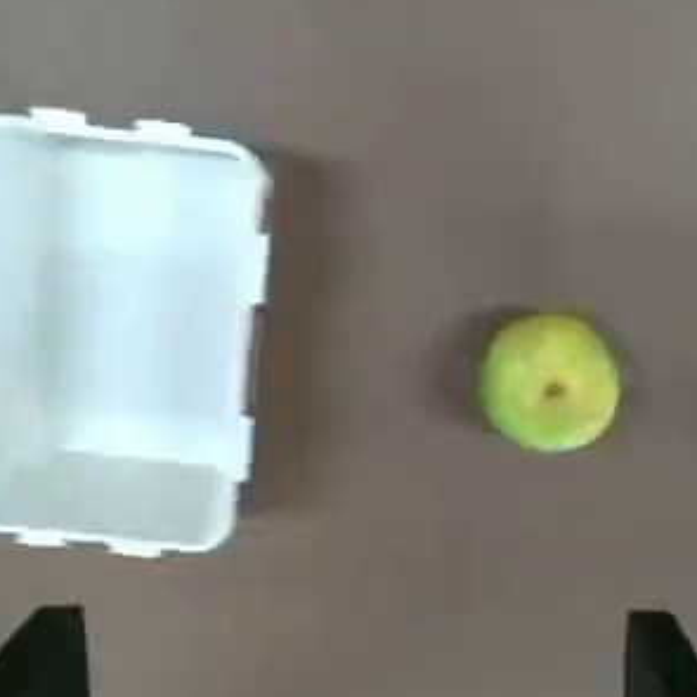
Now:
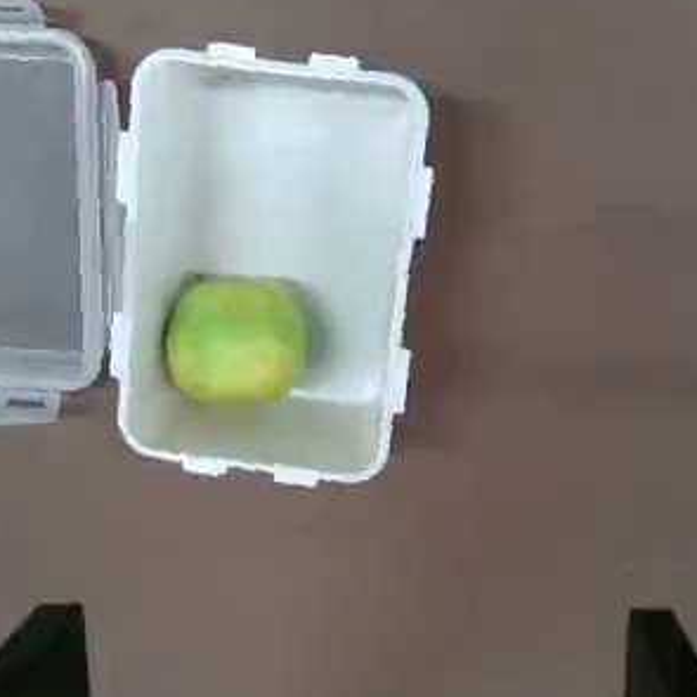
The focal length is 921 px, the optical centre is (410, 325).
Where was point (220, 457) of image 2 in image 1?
[62, 529]
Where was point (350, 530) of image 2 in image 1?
[214, 595]
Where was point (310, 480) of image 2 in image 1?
[153, 552]
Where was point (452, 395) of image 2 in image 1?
[313, 457]
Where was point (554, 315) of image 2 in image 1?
[413, 375]
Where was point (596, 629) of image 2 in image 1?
[467, 691]
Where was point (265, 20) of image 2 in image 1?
[111, 78]
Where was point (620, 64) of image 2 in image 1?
[471, 127]
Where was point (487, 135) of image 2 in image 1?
[341, 196]
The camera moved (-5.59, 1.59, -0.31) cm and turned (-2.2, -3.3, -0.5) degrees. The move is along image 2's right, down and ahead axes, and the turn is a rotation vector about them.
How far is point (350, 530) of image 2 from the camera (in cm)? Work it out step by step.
In image 1: (214, 595)
Lens distortion: small
With the camera's turn undone = (214, 595) rotated by (2.2, 3.3, 0.5) degrees = (268, 553)
Disparity in x = 268 - 350 = -82 px
Pixels from centre = 268 - 410 = -142 px
Depth = (focal length × move right - pixels from centre × move ahead) / disparity = (921 × (-5.59) - (-142) × (-0.31)) / (-82) = (-5148.39 - 44.02) / (-82) = -5192.41 / (-82) = 63.3 cm
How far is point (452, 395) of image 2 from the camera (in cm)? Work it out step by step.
In image 1: (313, 457)
Lens distortion: small
With the camera's turn undone = (313, 457) rotated by (2.2, 3.3, 0.5) degrees = (366, 420)
Disparity in x = 366 - 452 = -86 px
Pixels from centre = 366 - 410 = -44 px
Depth = (focal length × move right - pixels from centre × move ahead) / disparity = (921 × (-5.59) - (-44) × (-0.31)) / (-86) = (-5148.39 - 13.64) / (-86) = -5162.03 / (-86) = 60.0 cm
